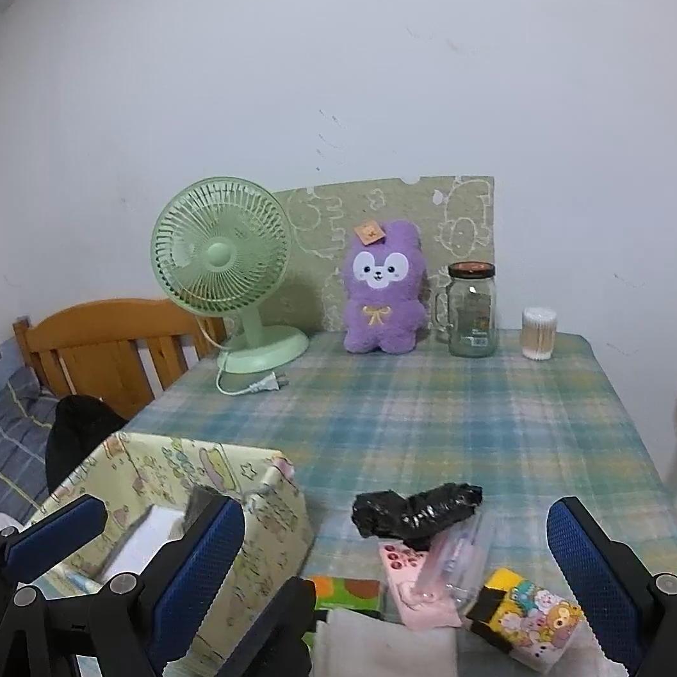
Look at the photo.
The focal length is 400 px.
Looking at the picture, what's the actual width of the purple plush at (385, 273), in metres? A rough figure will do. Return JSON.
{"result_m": 0.12}

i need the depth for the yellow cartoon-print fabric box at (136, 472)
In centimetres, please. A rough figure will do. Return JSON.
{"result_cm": 32}

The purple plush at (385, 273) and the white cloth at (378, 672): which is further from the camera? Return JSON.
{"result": "purple plush"}

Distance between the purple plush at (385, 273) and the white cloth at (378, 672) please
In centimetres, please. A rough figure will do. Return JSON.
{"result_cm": 55}

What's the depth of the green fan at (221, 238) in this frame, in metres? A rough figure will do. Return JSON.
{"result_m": 0.48}

